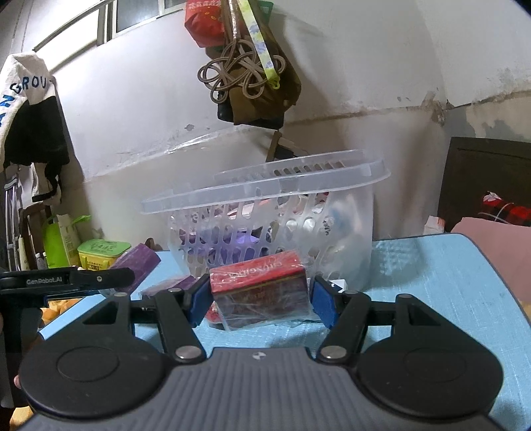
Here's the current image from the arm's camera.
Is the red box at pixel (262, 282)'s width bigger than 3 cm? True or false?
true
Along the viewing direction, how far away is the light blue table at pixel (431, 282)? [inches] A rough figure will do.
approx. 8 in
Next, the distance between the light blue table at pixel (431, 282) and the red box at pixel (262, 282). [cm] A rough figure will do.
approx. 19 cm
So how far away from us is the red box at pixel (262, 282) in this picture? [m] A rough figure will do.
approx. 0.12 m
